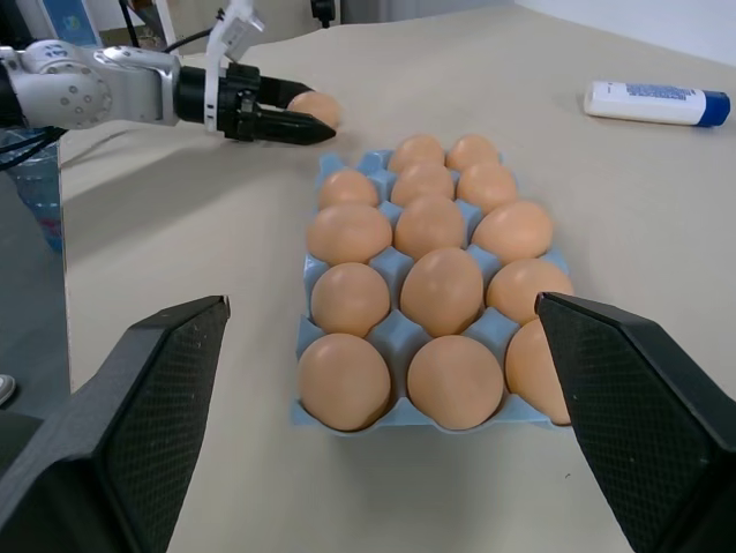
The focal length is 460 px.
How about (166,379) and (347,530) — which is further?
(347,530)

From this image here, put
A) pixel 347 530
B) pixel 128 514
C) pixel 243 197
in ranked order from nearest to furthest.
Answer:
pixel 128 514 → pixel 347 530 → pixel 243 197

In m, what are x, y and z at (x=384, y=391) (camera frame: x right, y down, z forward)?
(0.007, 0.050, 0.199)

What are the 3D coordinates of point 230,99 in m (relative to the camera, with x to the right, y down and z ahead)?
(-0.123, -0.157, 0.399)

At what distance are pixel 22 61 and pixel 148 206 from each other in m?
0.139

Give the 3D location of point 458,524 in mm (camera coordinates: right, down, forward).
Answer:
(36, 100, 183)

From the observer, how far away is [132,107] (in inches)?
15.37

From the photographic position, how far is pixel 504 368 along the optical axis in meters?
0.214

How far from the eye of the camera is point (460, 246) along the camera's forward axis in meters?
0.273

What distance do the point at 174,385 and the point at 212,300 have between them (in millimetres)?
29

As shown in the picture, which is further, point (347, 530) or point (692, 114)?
point (692, 114)

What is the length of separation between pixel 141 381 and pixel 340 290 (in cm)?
16.6

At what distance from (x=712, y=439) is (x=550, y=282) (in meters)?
0.181

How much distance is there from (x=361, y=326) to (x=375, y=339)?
0.034 ft

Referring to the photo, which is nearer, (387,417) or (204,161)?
(387,417)

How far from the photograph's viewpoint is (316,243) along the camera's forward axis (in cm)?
26.5

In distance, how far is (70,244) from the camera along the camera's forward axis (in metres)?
0.328

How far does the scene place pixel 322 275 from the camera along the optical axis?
25.9 centimetres

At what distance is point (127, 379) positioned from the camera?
0.063 metres

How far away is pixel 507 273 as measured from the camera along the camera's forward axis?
0.788 feet

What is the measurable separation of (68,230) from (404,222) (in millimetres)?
259

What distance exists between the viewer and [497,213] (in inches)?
10.92

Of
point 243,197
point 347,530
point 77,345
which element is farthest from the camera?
point 243,197
